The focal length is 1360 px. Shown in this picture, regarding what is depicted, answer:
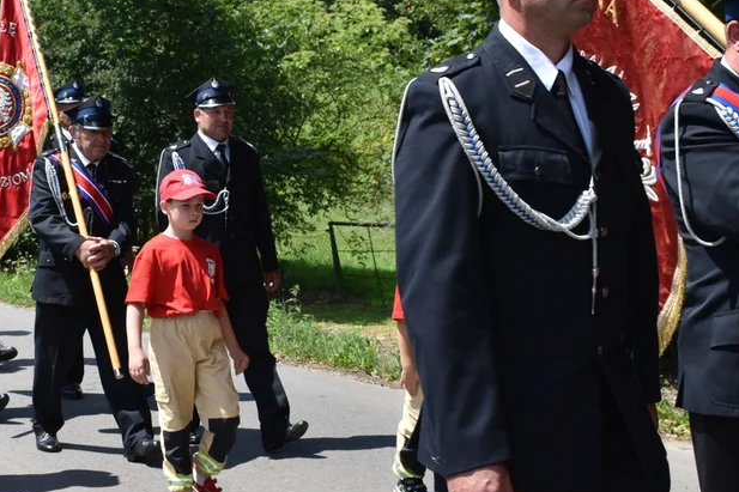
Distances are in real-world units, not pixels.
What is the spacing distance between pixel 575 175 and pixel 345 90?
17.1 meters

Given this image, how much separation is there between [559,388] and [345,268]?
50.7 ft

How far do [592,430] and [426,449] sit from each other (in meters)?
0.37

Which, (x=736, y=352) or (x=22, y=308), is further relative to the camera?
(x=22, y=308)

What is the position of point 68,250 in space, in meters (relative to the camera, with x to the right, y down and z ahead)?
(-1.80, 0.03, 8.02)

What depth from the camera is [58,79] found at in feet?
56.2

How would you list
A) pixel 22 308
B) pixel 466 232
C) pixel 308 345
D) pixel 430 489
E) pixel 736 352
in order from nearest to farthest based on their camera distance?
pixel 466 232 → pixel 736 352 → pixel 430 489 → pixel 308 345 → pixel 22 308

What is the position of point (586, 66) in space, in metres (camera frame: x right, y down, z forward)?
(0.52, -0.43, 3.32)

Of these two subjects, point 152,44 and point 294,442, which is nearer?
point 294,442

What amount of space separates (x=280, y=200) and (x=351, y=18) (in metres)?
9.12

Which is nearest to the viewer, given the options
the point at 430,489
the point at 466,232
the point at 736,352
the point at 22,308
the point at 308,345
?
the point at 466,232

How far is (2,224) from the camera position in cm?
981

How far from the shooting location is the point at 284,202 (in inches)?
692

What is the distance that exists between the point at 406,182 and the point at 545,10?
0.51 meters

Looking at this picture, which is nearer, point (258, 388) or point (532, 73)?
point (532, 73)

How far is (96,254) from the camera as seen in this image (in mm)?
7921

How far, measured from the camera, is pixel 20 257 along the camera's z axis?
19.7 m

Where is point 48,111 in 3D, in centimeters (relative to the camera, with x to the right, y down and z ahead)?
(-219, -92, 915)

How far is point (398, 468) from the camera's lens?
270 inches

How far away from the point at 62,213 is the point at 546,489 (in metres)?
5.80

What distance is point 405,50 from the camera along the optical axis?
15.1 metres

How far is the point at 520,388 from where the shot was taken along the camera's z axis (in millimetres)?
3031

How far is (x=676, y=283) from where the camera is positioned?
523cm
